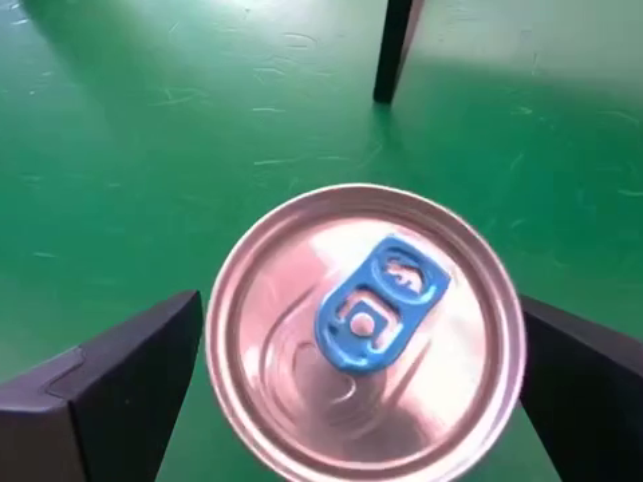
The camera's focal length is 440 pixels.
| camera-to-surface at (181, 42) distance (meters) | 0.29 |
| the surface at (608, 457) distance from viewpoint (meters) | 0.07 |
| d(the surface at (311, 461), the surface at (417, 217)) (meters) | 0.05 |
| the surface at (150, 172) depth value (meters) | 0.25 |
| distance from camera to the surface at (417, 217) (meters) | 0.09 |
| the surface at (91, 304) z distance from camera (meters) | 0.21 |
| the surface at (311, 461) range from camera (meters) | 0.08 |
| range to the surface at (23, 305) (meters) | 0.22 |
